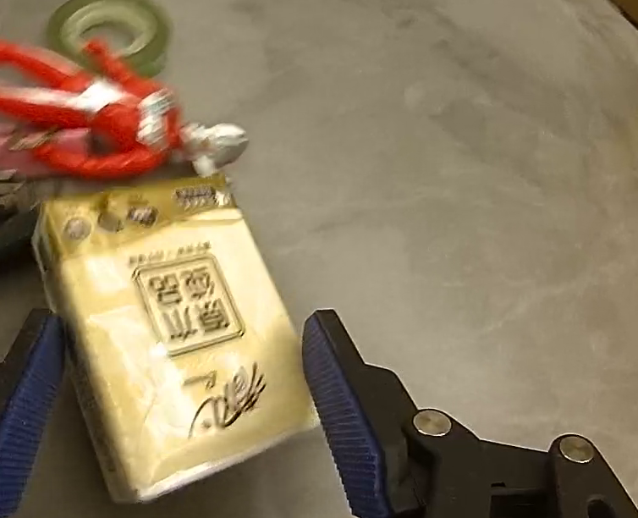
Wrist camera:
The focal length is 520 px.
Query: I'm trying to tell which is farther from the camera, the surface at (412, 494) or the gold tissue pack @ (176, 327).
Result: gold tissue pack @ (176, 327)
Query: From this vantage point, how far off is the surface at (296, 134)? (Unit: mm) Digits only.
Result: 189
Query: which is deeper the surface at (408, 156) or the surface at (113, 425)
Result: surface at (408, 156)
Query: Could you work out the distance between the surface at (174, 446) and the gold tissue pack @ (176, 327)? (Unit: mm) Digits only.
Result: 28
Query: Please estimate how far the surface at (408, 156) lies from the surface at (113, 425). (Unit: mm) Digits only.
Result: 148
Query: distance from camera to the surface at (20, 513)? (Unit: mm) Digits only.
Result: 109
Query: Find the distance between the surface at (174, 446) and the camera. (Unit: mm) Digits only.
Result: 104
